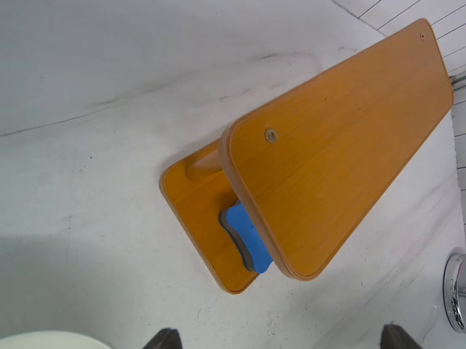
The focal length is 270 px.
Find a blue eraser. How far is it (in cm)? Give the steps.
Pixel: (236, 223)
Endpoints: (228, 208), (264, 271)
Span in the image = sqrt((264 - 228)**2 + (271 - 208)**2) = 73 px
Real span ~ 7.0 cm
Depth = focal length * real span / span in the image = 270 * 7.0 / 73 = 25.9 cm
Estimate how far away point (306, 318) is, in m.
0.333
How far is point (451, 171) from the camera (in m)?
0.625
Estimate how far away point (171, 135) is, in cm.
26.4
